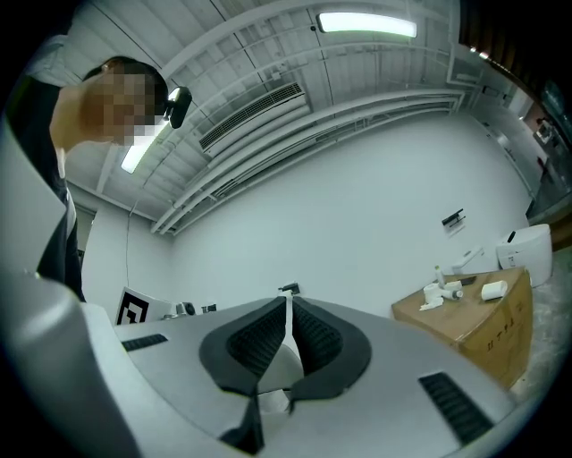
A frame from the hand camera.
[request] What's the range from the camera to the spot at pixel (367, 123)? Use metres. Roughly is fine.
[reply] Depth: 1.34 m.
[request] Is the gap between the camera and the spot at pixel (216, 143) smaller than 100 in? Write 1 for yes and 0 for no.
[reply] 1
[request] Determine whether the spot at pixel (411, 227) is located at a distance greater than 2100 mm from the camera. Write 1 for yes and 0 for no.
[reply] 0
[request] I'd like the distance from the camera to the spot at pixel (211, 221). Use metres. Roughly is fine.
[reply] It's about 1.96 m away.
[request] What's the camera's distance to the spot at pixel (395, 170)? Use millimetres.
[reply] 1173 mm, roughly.
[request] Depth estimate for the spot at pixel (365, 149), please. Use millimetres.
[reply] That's 1380 mm.
